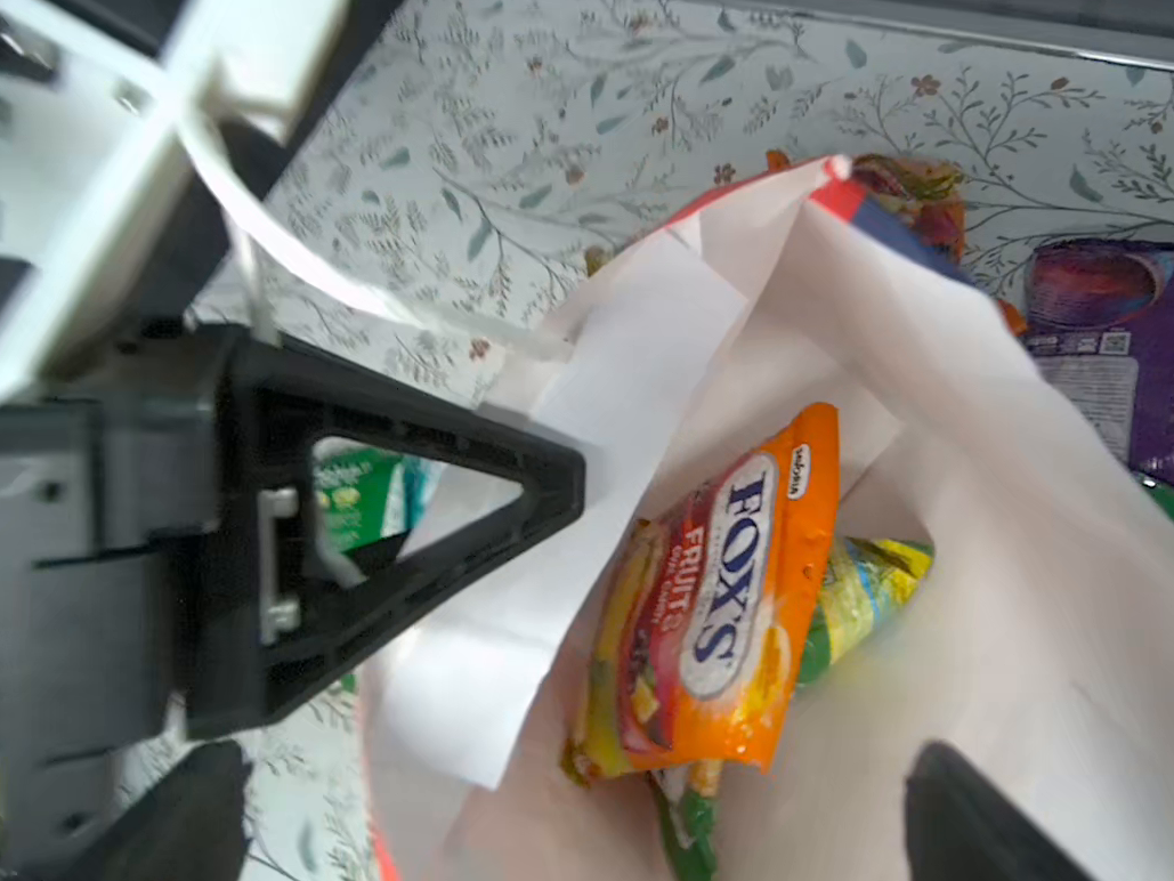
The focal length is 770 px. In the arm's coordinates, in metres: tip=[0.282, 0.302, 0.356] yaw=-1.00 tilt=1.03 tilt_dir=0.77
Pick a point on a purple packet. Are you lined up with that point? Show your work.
Purple packet: pixel (1166, 332)
Where the gripper would land, going straight down: (787, 815)
Gap right in the picture: about 0.215 m
Gap up in the picture: about 0.192 m
Picture right, in the arm's axes = (cos(yaw), sin(yaw)) = (cos(-1.00), sin(-1.00)) = (0.540, -0.841)
Picture up, in the arm's axes = (-sin(yaw), cos(yaw)) = (0.841, 0.540)
Move = gap right * picture right + gap up * picture up = 0.215 * (0.540, -0.841) + 0.192 * (0.841, 0.540) = (0.278, -0.077) m
New position = tip + move = (0.282, 0.302) + (0.278, -0.077) = (0.560, 0.225) m
Length of the move = sqrt(0.278^2 + (-0.077)^2) = 0.288 m
Lined up (within 0.02 m)? 0.288 >= 0.02, so no
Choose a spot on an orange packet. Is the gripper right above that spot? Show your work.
Orange packet: pixel (718, 571)
Where the gripper would land, going straight down: (787, 815)
Gap right in the picture: about -0.003 m
Gap up in the picture: about 0.072 m
Picture right, in the arm's axes = (cos(yaw), sin(yaw)) = (cos(-1.00), sin(-1.00)) = (0.540, -0.841)
Picture up, in the arm's axes = (-sin(yaw), cos(yaw)) = (0.841, 0.540)
Move = gap right * picture right + gap up * picture up = -0.003 * (0.540, -0.841) + 0.072 * (0.841, 0.540) = (0.059, 0.041) m
New position = tip + move = (0.282, 0.302) + (0.059, 0.041) = (0.341, 0.343) m
Length of the move = sqrt(0.059^2 + 0.041^2) = 0.072 m
Lined up (within 0.02 m)? 0.072 >= 0.02, so no
